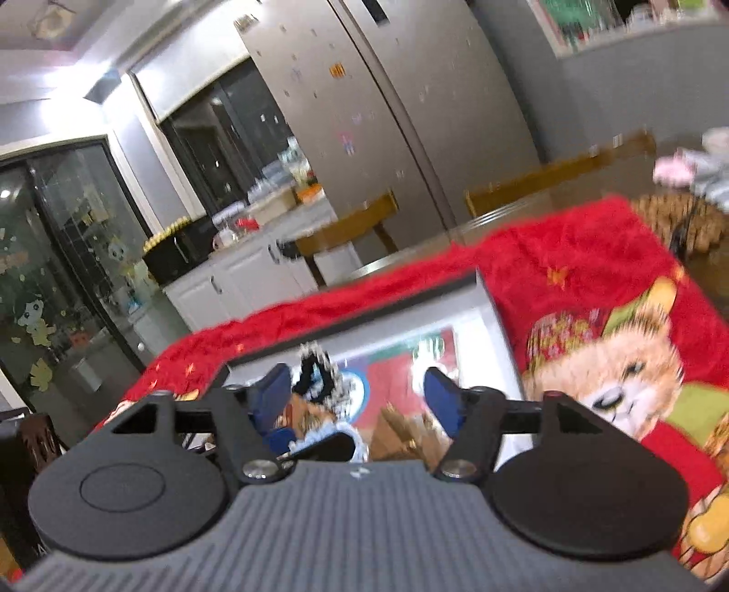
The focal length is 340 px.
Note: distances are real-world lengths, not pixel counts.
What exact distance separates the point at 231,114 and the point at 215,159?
346 mm

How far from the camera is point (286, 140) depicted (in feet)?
6.660

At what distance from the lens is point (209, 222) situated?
2131 mm

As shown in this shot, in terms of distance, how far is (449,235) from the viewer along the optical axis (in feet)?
1.819

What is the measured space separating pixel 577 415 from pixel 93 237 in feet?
8.105

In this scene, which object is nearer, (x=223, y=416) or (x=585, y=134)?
(x=223, y=416)

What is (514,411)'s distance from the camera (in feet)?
0.268

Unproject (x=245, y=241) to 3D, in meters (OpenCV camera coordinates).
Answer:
(-0.660, -0.272, 1.850)

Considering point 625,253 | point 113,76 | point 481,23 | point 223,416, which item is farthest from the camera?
point 113,76

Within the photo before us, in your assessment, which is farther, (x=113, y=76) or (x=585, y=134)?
(x=113, y=76)

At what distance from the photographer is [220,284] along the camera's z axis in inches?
77.61

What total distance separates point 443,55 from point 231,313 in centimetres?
185.4

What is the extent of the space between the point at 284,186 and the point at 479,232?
5.534ft

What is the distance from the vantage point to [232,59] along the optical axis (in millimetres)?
1760

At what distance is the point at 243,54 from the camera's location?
1.744 meters

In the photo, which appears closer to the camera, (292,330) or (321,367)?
(321,367)

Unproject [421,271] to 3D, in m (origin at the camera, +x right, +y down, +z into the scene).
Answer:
(0.077, -0.022, 0.432)

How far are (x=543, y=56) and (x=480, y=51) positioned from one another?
0.298 metres

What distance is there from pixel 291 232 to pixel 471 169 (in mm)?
1004

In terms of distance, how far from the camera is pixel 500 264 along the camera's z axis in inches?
14.00

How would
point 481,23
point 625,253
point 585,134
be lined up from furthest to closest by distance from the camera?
point 481,23, point 585,134, point 625,253

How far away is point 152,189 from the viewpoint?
2133mm

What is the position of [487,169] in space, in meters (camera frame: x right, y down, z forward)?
(0.518, -0.492, 1.276)
